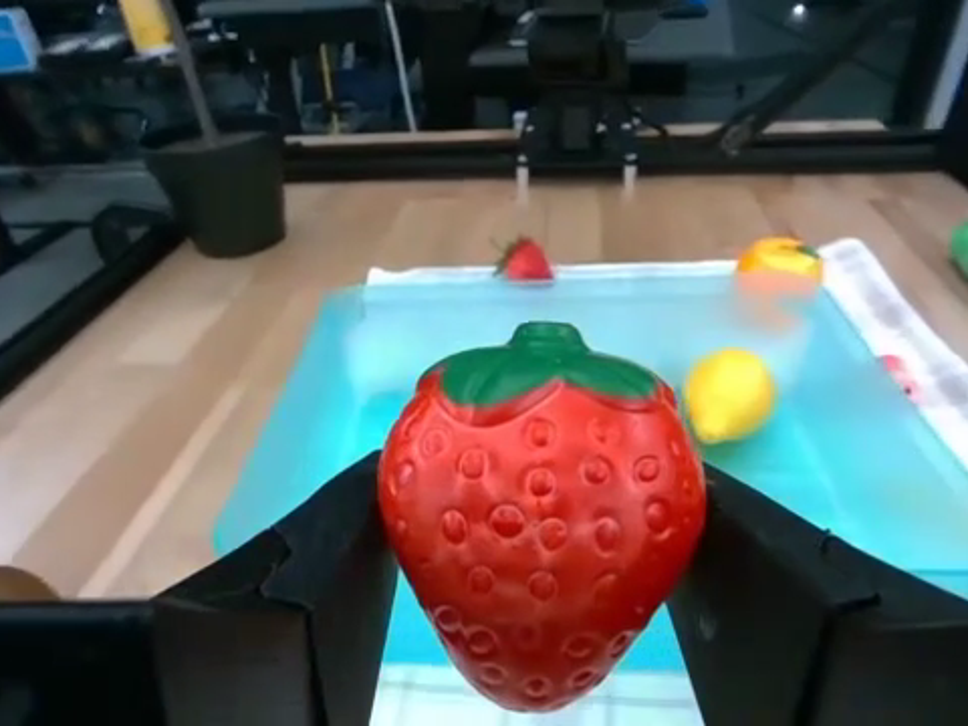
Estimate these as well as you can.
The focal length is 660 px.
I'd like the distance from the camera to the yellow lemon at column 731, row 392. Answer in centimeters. Close to 30.9 cm.
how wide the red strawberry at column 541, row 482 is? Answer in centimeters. Looks like 3.7 cm.
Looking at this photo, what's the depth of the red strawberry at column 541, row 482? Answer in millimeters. About 69 mm.
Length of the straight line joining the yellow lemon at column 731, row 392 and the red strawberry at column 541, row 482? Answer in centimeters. roughly 26.8 cm
